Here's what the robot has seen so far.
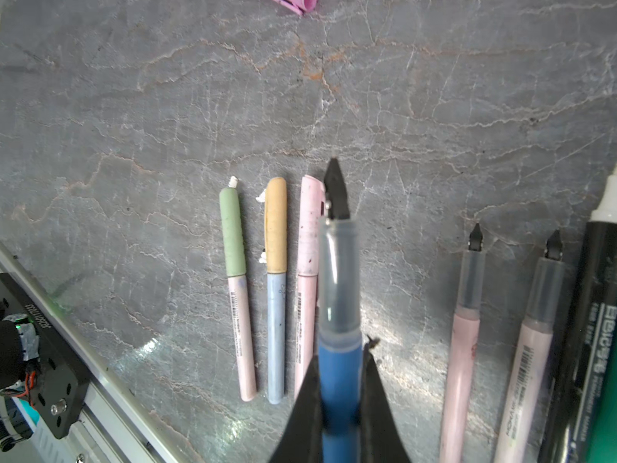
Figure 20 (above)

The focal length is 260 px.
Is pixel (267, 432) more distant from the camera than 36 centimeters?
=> No.
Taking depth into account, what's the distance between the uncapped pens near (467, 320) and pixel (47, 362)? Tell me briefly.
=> 38.7 centimeters
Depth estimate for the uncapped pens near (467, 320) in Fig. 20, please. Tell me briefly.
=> Its depth is about 12.1 centimeters.
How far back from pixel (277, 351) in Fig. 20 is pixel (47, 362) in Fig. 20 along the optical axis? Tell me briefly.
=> Just about 12.3 centimeters.
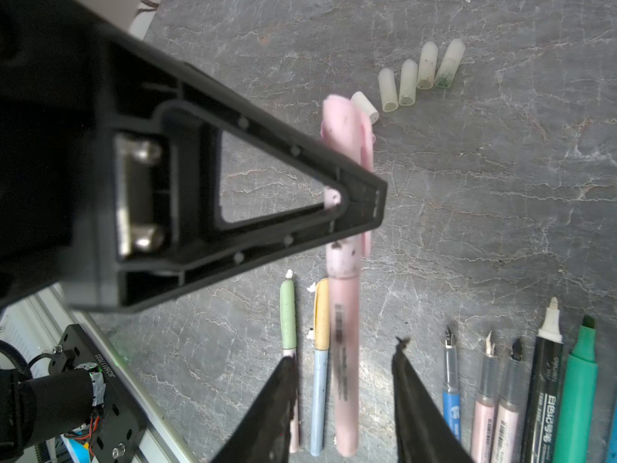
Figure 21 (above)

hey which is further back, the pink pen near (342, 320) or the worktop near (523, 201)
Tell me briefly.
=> The farther one is the worktop.
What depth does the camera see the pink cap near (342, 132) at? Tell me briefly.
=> Roughly 8.3 centimeters from the viewpoint.
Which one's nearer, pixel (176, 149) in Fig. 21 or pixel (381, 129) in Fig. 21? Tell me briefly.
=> Pixel (176, 149) in Fig. 21 is in front.
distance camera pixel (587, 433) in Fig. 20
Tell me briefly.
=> Roughly 9.7 centimeters from the viewpoint.
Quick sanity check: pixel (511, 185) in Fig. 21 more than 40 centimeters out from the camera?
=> No.
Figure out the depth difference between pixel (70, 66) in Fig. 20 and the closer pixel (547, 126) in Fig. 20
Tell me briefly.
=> Something like 20.1 centimeters.
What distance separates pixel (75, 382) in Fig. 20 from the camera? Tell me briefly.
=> About 27.8 centimeters from the camera.
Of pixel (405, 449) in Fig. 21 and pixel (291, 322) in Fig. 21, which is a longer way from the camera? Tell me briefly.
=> My answer is pixel (291, 322) in Fig. 21.
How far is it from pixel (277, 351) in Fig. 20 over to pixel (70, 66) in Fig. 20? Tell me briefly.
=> I get 36.2 centimeters.
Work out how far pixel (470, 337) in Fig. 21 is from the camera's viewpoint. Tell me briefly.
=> The depth is 19.0 centimeters.
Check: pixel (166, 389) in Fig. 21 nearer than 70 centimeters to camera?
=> Yes.
